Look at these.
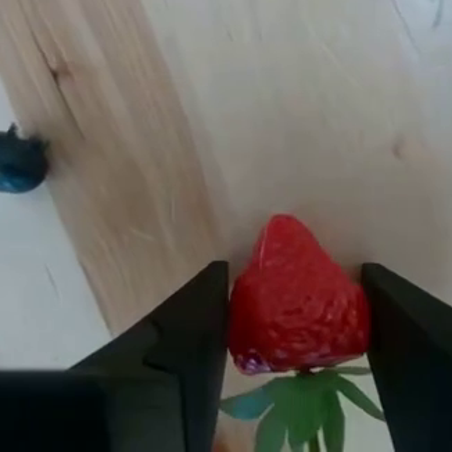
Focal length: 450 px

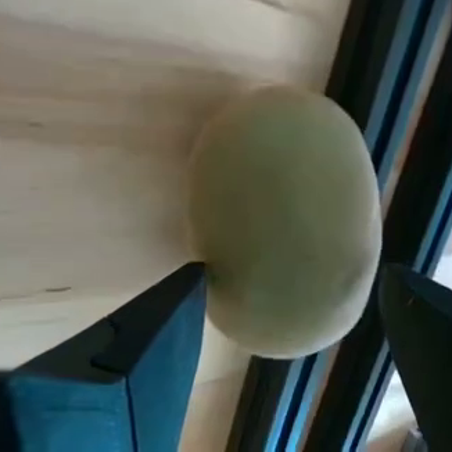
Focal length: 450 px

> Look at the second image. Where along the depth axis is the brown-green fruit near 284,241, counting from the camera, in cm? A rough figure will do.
10 cm
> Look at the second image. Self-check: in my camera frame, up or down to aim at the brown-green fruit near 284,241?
Up
